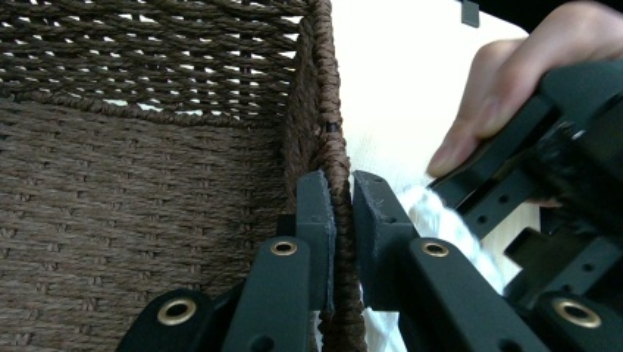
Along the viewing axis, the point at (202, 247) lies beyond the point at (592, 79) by 10.5 centimetres.
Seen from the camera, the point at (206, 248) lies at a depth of 20.4 centimetres.
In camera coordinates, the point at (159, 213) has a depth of 20.8 centimetres.
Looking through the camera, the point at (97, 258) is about 19.1 centimetres away.
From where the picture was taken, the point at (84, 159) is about 21.3 centimetres away.
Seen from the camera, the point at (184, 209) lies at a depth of 21.2 centimetres.
